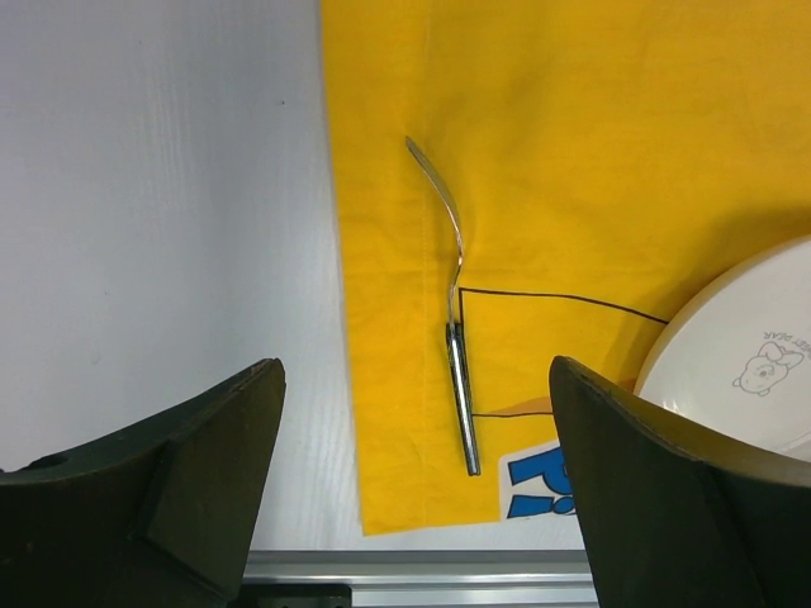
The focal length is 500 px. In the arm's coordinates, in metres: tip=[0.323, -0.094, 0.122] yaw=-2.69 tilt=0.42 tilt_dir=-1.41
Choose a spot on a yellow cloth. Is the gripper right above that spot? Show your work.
Yellow cloth: pixel (617, 145)
Where the gripper would land: (390, 245)
Gap right in the image ≈ 0.109 m
Gap up in the image ≈ 0.045 m
Image right, in the arm's axes = (cos(yaw), sin(yaw)) = (cos(-2.69), sin(-2.69)) = (-0.900, -0.436)
Image up, in the arm's axes = (-sin(yaw), cos(yaw)) = (0.436, -0.900)
Move = gap right × image right + gap up × image up = 0.109 × (-0.900, -0.436) + 0.045 × (0.436, -0.900) = (-0.078, -0.088) m
Target = tip + move = (0.323, -0.094) + (-0.078, -0.088) = (0.245, -0.182) m
Length of the move = √((-0.078)² + (-0.088)²) = 0.118 m
Lined up (within 0.02 m)? 0.118 ≥ 0.02, so no
